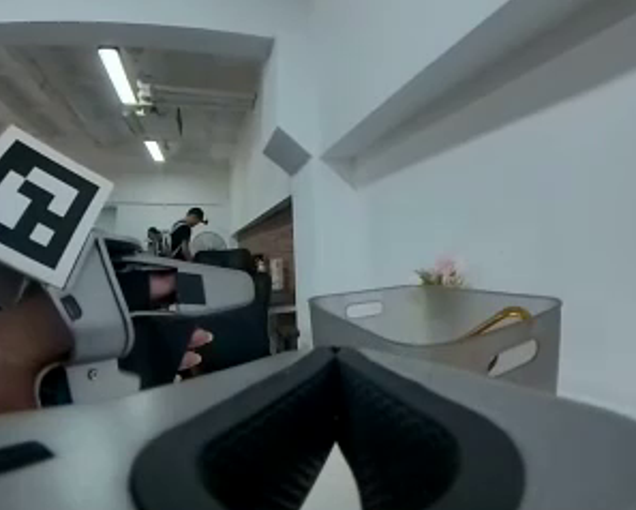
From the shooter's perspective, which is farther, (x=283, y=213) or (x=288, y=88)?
(x=283, y=213)

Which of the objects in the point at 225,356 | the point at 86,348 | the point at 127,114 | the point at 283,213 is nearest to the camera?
the point at 86,348

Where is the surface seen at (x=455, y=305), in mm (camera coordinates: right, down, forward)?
(253, 99, 580)

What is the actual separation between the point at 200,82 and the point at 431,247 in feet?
12.21

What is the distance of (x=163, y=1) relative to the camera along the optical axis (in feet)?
3.88

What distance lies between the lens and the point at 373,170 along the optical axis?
1224 mm

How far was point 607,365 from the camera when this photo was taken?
45.9cm

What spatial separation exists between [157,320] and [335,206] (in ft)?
4.00

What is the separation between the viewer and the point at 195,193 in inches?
213.30

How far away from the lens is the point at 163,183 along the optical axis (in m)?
5.25

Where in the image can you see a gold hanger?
(497, 320)

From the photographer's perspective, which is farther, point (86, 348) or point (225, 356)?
point (225, 356)

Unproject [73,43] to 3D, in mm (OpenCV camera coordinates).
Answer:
(-1307, -1033, 1236)

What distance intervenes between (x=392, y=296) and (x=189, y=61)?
3.56m

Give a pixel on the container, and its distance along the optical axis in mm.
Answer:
(429, 333), 659 mm

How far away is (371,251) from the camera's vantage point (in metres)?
1.30

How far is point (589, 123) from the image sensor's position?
17.21 inches

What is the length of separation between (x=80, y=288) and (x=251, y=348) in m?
1.63

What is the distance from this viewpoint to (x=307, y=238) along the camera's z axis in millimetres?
1475
